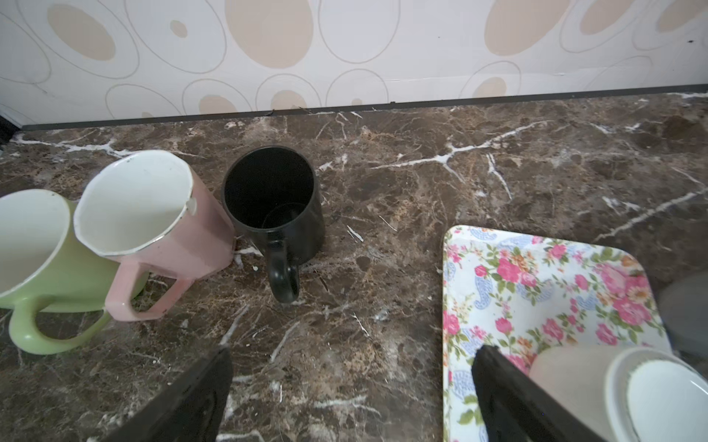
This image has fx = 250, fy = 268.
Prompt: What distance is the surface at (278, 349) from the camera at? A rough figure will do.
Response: Approximately 245 mm

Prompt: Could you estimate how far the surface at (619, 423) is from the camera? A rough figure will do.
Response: Approximately 155 mm

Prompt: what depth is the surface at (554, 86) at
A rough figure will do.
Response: Approximately 416 mm

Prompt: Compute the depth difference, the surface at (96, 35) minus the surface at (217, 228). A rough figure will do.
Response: Approximately 78 mm

